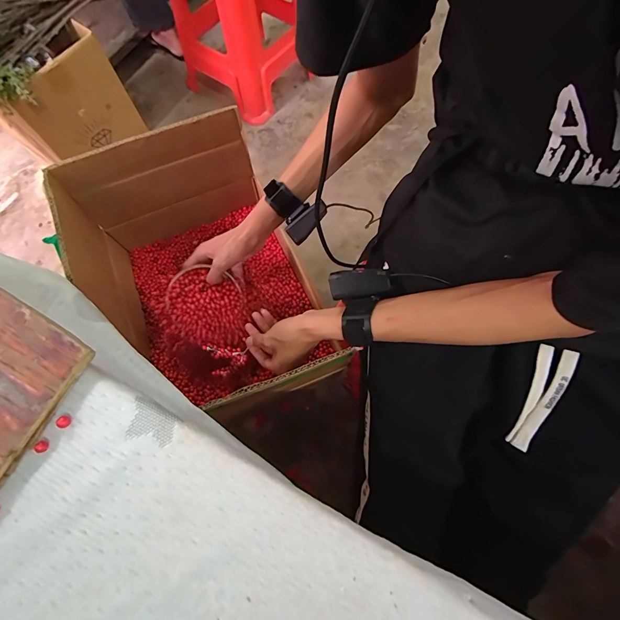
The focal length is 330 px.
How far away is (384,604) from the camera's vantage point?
0.189 metres

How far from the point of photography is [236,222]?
0.747 m

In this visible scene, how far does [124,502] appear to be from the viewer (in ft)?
0.690

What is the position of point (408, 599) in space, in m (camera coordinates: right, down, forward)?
(0.056, 0.163, 0.188)

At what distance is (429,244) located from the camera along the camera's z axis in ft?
1.178

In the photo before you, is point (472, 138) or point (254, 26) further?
point (254, 26)

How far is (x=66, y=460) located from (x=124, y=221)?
53.4 centimetres

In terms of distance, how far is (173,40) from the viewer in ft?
4.488

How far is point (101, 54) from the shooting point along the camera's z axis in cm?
82.2

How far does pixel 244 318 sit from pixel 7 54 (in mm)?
812

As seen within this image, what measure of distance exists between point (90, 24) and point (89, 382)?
1823 millimetres

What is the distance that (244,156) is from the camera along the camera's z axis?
24.16 inches

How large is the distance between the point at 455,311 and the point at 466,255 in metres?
0.062

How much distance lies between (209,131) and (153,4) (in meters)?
1.357

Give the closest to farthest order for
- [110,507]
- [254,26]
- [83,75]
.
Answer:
[110,507] → [83,75] → [254,26]

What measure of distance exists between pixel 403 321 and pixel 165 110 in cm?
142.0

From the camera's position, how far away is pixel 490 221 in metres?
0.326

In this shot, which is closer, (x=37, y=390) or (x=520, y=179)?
(x=37, y=390)

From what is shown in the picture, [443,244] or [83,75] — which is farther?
[83,75]

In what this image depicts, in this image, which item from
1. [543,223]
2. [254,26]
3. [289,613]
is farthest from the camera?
[254,26]

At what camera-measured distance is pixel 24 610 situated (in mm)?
191

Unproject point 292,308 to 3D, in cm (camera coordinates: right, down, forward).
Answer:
(-3.2, -0.2, 61.9)

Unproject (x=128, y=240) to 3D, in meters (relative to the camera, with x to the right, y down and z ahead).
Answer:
(-0.370, -0.142, 0.681)
